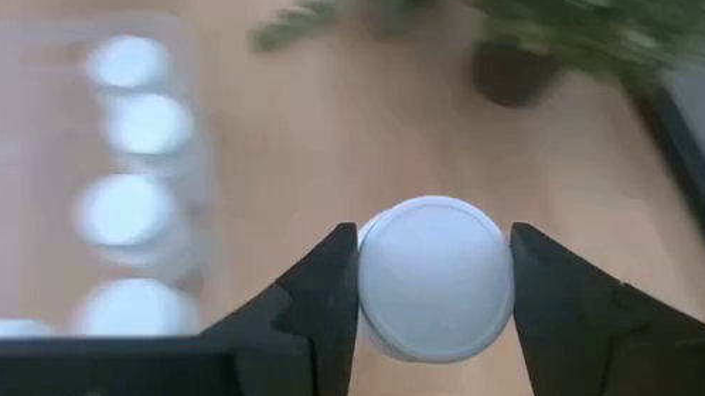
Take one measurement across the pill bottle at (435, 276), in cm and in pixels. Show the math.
Physical size ≈ 3.4 cm
Endpoints: (434, 195), (438, 362)
Size in pixels = √((438 - 434)² + (362 - 195)²) = 167 px
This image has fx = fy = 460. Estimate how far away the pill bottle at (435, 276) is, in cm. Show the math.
Depth = focal length · physical size / size in pixels = 460 · 3.4 / 167 = 9.4 cm
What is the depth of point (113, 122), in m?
0.23
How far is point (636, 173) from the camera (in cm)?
33.9
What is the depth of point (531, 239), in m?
0.10
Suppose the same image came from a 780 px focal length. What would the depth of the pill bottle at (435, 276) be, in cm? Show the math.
Depth = focal length · physical size / size in pixels = 780 · 3.4 / 167 = 15.9 cm
